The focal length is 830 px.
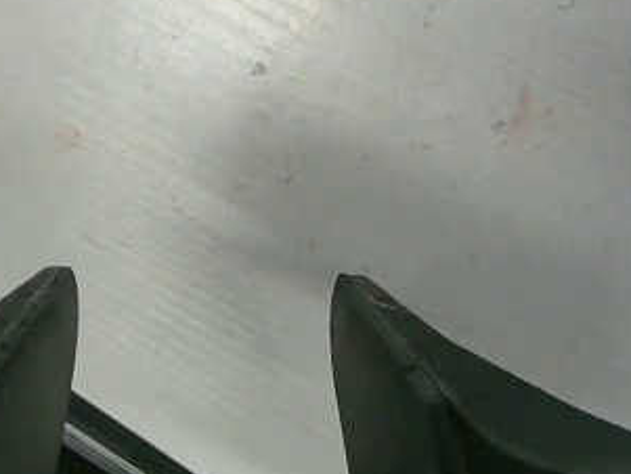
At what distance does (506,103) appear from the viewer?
16.1cm

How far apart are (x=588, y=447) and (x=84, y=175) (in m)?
0.14

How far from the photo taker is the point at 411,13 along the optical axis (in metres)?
0.16

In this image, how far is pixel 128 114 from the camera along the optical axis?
0.600ft

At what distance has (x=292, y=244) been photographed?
0.19m

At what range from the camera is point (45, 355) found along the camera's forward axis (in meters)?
0.12

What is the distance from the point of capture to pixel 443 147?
0.551ft

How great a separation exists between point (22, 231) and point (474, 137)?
11.4cm

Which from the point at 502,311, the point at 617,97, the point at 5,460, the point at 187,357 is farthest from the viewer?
the point at 187,357

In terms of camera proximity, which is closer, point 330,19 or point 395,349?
point 395,349

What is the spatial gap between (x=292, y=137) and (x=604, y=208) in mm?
63

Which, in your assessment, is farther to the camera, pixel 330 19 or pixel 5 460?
pixel 330 19

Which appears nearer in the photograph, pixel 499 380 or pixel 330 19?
pixel 499 380

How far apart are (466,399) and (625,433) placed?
1.5 centimetres

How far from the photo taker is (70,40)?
179mm

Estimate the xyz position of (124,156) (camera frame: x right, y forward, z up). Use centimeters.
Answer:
(-4.4, 18.8, 1.9)

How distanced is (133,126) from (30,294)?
0.07m

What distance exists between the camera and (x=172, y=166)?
186 millimetres

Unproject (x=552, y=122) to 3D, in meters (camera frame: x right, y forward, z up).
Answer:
(0.044, 0.161, 0.022)

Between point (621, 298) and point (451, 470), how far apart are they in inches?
4.09

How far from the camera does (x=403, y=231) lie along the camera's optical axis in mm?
177

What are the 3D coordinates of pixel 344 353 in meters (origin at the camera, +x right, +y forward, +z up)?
(0.004, 0.136, -0.019)

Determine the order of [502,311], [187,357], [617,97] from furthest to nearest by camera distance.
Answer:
[187,357], [502,311], [617,97]
